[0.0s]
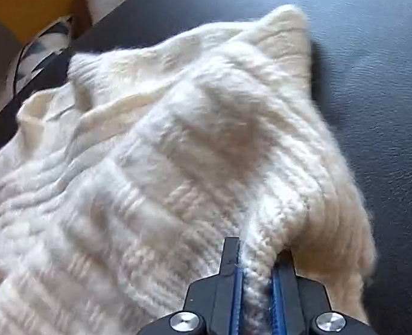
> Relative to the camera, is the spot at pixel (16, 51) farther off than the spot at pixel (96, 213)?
Yes.
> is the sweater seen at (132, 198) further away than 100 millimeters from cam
Yes.
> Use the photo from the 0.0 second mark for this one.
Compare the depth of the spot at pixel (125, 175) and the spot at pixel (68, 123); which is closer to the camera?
Looks like the spot at pixel (125, 175).
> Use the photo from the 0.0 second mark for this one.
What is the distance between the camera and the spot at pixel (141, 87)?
260 millimeters, roughly.
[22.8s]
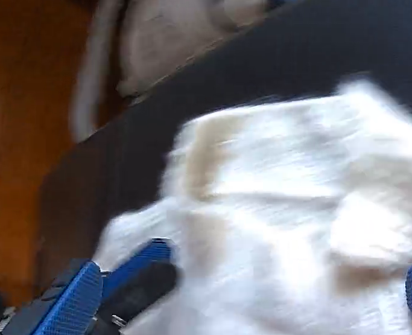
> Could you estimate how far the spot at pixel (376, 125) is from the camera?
Somewhere near 119 millimeters.
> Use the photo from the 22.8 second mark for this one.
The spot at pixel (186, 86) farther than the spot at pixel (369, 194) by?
About 160 millimeters further away.
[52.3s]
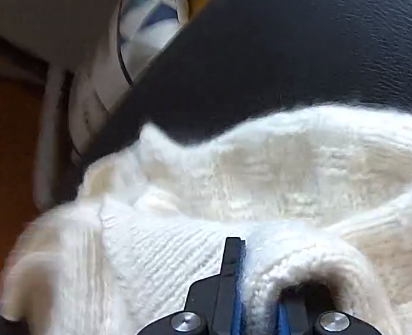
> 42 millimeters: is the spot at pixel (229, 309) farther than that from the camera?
Yes.
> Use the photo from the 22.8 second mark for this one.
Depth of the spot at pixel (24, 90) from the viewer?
1231 millimeters, roughly.
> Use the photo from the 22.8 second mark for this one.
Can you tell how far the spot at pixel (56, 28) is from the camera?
Estimated at 1316 millimeters.
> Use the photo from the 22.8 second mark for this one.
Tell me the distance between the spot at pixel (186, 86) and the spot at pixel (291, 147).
They're about 144 millimeters apart.
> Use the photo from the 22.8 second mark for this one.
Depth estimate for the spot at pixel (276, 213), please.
Close to 154 millimeters.
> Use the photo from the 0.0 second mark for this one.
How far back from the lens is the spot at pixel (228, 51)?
I'd estimate 173 millimeters.
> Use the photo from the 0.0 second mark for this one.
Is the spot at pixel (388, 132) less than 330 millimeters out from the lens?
Yes.
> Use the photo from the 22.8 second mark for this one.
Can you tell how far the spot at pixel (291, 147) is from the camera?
The camera is 153 millimeters from the spot at pixel (291, 147).
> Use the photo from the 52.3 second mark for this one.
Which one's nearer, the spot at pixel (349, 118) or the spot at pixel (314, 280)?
That's the spot at pixel (314, 280).
